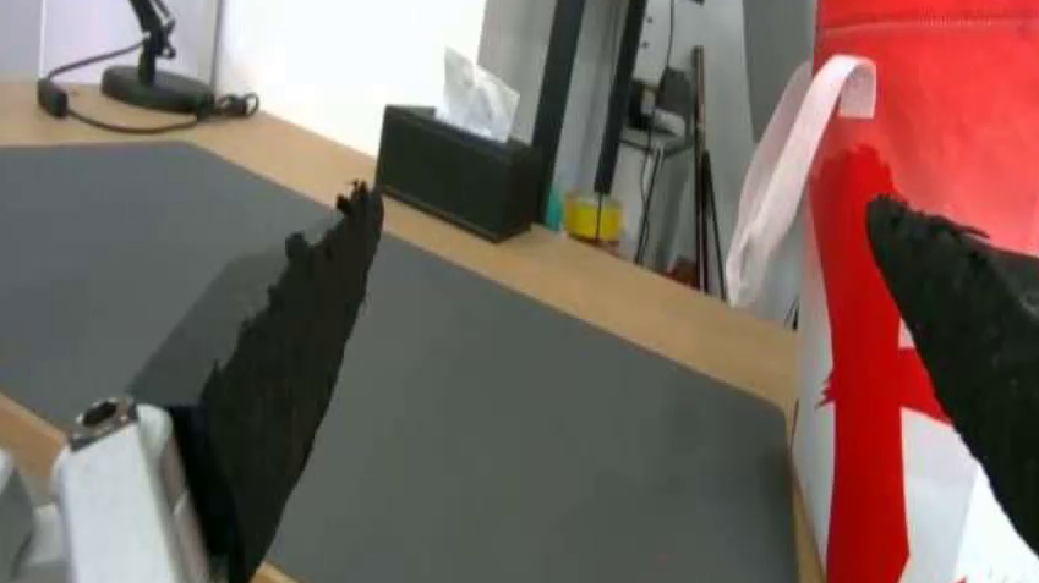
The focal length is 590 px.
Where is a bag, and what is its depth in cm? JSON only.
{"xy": [984, 87], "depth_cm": 24.4}
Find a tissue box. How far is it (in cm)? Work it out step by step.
Location: (475, 182)
Opposite edges: (381, 145), (537, 203)
Size in the image = √((537 − 381)² + (203 − 145)²) = 166 px
Real size ≈ 24.9 cm
Distance = focal length × real size ÷ size in the image = 590 × 24.9 ÷ 166 = 88.5 cm
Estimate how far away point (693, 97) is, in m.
2.837
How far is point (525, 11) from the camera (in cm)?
107.6
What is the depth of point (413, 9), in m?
0.973
